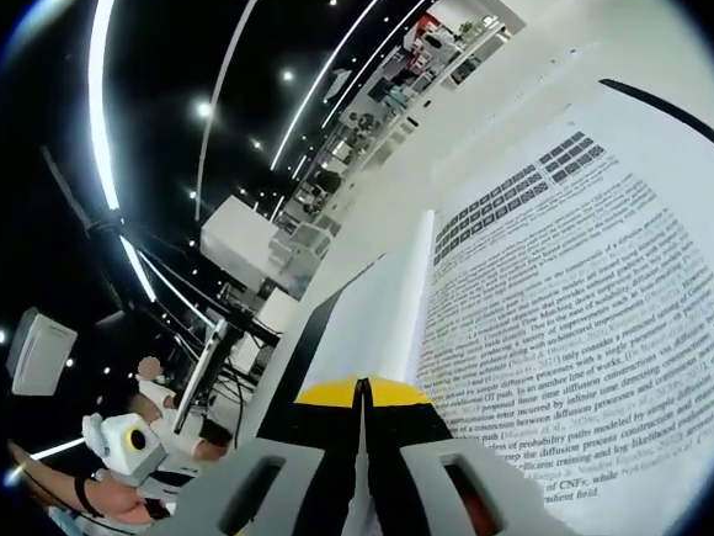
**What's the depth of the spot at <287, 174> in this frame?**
4.97 m.

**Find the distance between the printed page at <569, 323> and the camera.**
0.07 m.

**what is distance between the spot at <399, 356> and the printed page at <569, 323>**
0.10 m.

